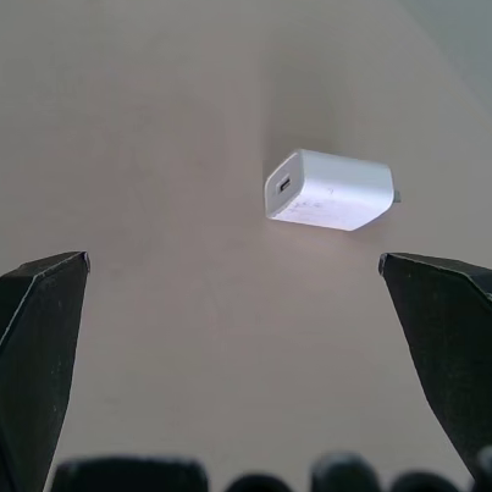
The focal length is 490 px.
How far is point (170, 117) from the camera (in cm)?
24.3
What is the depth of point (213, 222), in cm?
22.7
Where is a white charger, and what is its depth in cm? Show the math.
Pixel: (316, 188)
Opposite edges: (266, 181), (393, 200)
Apparent size = sqrt((393 - 266)**2 + (200 - 181)**2) = 128 px
Physical size ~ 6.0 cm
Depth = focal length * physical size / apparent size = 490 * 6.0 / 128 = 23.0 cm
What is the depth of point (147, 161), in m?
0.226
